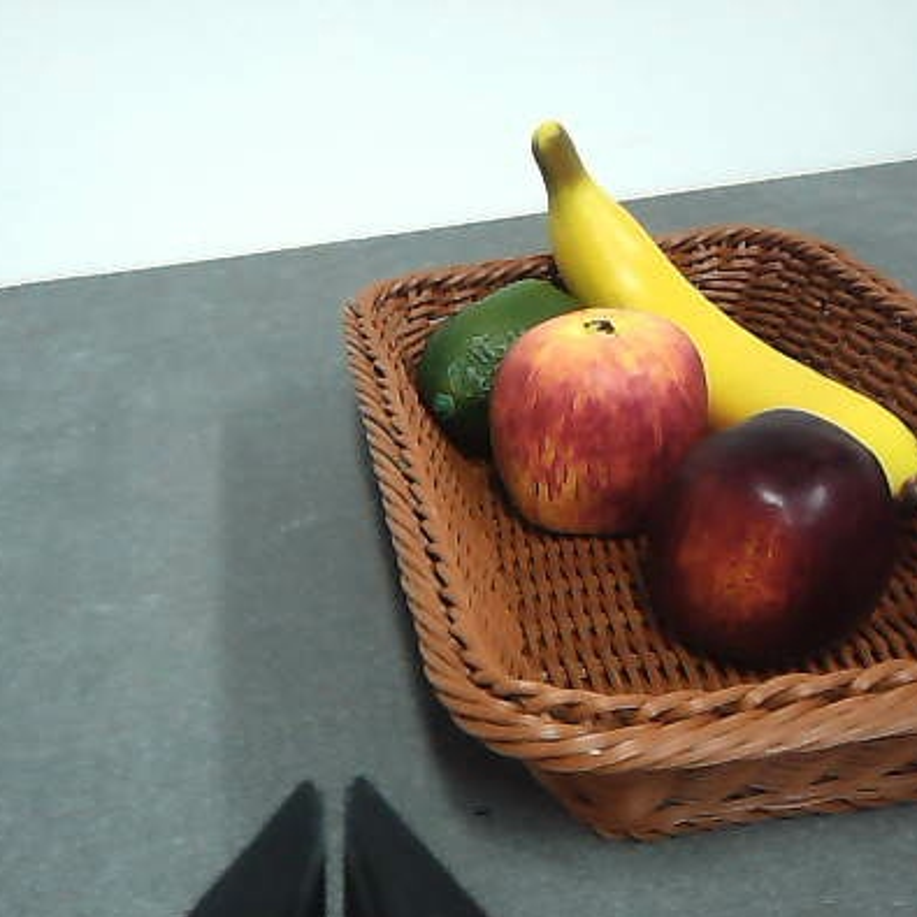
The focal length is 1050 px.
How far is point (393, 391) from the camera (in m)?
0.351
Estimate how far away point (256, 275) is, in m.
0.680
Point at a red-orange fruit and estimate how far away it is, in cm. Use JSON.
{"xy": [597, 421], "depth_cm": 32.0}
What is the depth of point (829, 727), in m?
0.205
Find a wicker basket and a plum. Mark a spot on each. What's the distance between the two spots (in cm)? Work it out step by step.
Wicker basket: pixel (669, 741), depth ≈ 20.5 cm
Plum: pixel (769, 535), depth ≈ 26.4 cm
Gap in the image plane ≈ 6.0 cm
Depth gap = 26.4 − 20.5 = 5.9 cm
Straight-line distance = √(gap in the image plane² + depth gap²) = √(6.0² + 5.9²) = 8.4 cm
